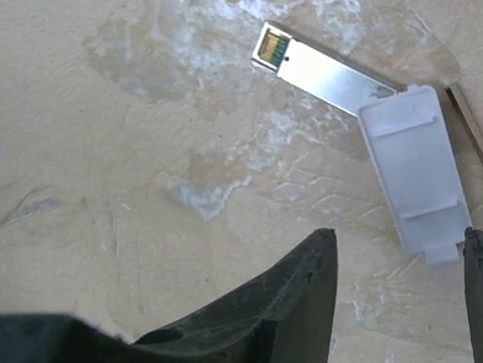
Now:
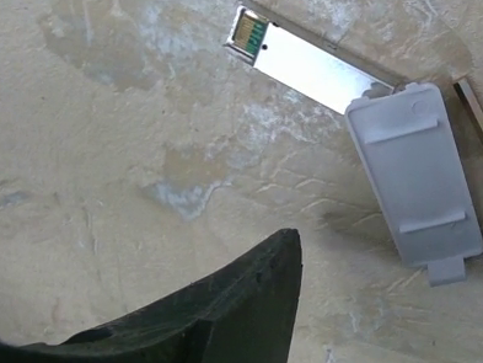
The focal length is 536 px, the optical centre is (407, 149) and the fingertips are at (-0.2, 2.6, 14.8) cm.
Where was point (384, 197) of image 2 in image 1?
[387, 187]
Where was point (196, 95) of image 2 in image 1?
[221, 104]
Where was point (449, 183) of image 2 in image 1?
[444, 173]
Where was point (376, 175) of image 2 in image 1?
[381, 166]
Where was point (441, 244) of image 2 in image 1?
[437, 230]
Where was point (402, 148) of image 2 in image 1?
[404, 140]
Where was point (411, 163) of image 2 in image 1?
[412, 154]
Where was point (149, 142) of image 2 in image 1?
[176, 148]
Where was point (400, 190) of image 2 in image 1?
[402, 179]
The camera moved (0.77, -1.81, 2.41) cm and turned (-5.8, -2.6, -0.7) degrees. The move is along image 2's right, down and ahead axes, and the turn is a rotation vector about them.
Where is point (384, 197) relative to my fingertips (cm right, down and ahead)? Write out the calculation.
Match in image 1: (387, 187)
Lens distortion: small
With the camera's turn undone = (387, 187) rotated by (5.8, 2.6, 0.7) degrees = (411, 133)
Disparity in y = 133 - 197 = -64 px
Pixels from centre = 133 - 149 = -16 px
Depth = (focal length · move down - pixels from centre · move ahead) / disparity = (536 · (-1.81) - (-16) · 2.41) / (-64) = (-970.16 - (-38.56)) / (-64) = -931.6 / (-64) = 14.6 cm
Right of the camera = (x - centre x) · depth / focal length = (384 - 407) · 14.6 / 536 = -0.6 cm
Down from the camera = (y - centre y) · depth / focal length = (197 - 149) · 14.6 / 536 = 1.3 cm
Offset = (right, down, depth) - fingertips = (-0.6, 1.3, 14.6) - (-0.2, 2.6, 14.8) = (-0.4, -1.3, -0.2) cm
Would the fingertips close on that exact spot? maybe
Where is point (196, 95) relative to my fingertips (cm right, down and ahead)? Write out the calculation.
Match in image 1: (221, 104)
Lens distortion: small
With the camera's turn undone = (221, 104) rotated by (5.8, 2.6, 0.7) degrees = (246, 48)
Disparity in x = 246 - 196 = 50 px
Pixels from centre = 246 - 407 = -161 px
Depth = (focal length · move right - pixels from centre · move ahead) / disparity = (536 · 0.77 - (-161) · 2.41) / 50 = (412.72 - (-388.01)) / 50 = 800.73 / 50 = 16.0 cm
Right of the camera = (x - centre x) · depth / focal length = (196 - 407) · 16.0 / 536 = -6.3 cm
Down from the camera = (y - centre y) · depth / focal length = (95 - 149) · 16.0 / 536 = -1.6 cm
Offset = (right, down, depth) - fingertips = (-6.3, -1.6, 16.0) - (-0.2, 2.6, 14.8) = (-6.1, -4.2, 1.2) cm
Would the fingertips close on that exact spot? no
